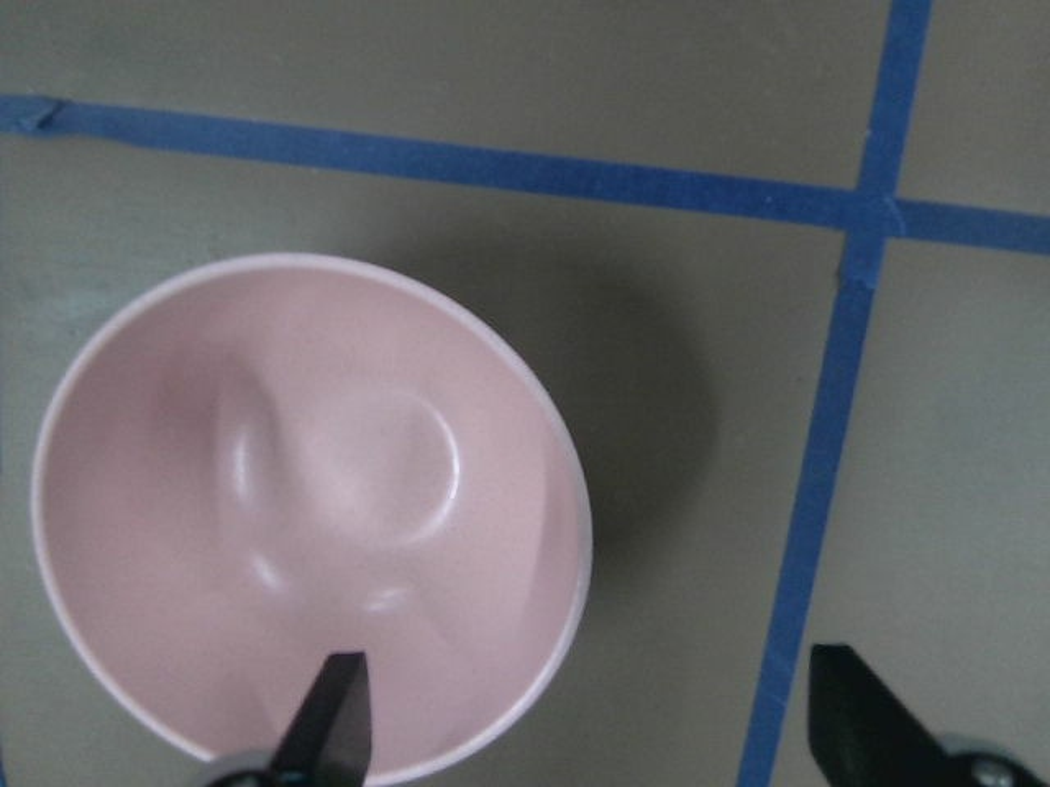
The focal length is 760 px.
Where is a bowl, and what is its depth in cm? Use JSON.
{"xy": [301, 463], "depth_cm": 21.5}
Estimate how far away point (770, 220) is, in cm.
19.8
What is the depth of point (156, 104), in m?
0.200
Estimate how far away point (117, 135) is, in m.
0.203
